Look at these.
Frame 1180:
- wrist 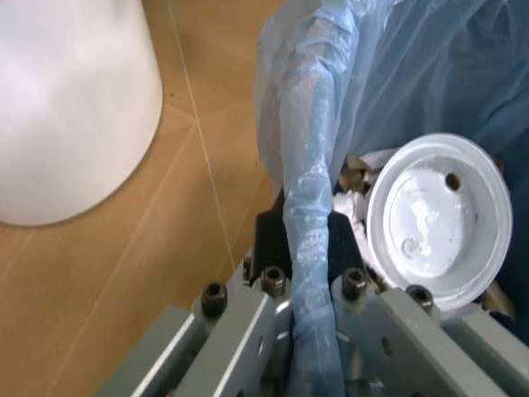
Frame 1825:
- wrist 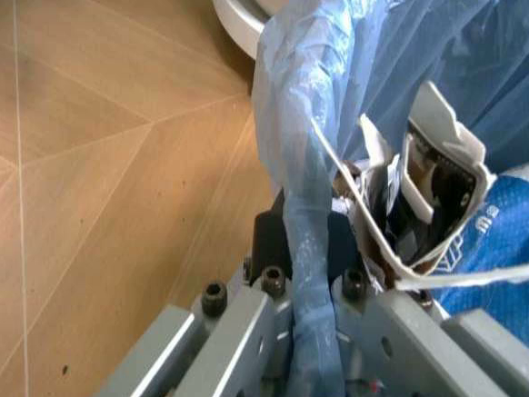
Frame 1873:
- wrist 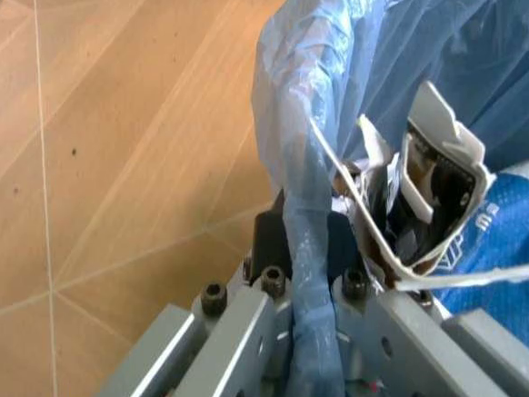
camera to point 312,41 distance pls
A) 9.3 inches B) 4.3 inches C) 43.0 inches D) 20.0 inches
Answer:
B) 4.3 inches
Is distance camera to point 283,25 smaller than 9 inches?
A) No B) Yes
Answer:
B) Yes
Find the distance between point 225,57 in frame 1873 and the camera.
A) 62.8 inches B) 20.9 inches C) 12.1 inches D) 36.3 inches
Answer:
B) 20.9 inches
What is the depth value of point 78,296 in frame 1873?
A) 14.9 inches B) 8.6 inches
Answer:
A) 14.9 inches
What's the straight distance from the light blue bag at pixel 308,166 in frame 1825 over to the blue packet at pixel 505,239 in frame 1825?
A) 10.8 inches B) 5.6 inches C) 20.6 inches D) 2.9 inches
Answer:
B) 5.6 inches
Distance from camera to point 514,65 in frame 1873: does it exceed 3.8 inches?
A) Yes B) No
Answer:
A) Yes
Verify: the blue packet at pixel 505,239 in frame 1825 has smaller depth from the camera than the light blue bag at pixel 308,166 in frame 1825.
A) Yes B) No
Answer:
B) No
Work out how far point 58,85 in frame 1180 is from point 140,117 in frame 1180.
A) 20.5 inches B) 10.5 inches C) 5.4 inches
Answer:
C) 5.4 inches
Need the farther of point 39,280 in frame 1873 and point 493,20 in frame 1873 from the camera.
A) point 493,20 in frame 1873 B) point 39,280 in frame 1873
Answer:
B) point 39,280 in frame 1873
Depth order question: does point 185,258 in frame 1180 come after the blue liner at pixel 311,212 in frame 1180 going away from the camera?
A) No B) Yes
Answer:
B) Yes
